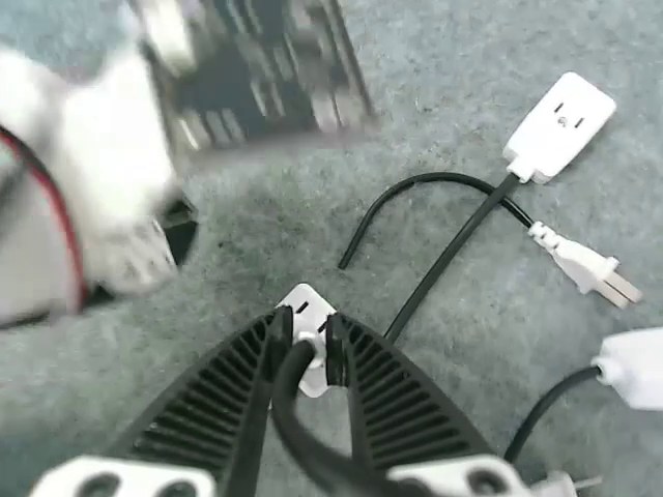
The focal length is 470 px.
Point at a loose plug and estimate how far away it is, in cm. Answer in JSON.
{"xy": [596, 273], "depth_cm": 20.4}
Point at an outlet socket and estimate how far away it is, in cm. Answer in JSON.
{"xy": [559, 124], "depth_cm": 22.4}
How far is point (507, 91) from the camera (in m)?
0.255
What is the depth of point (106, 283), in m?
0.115
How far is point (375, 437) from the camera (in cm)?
8.5
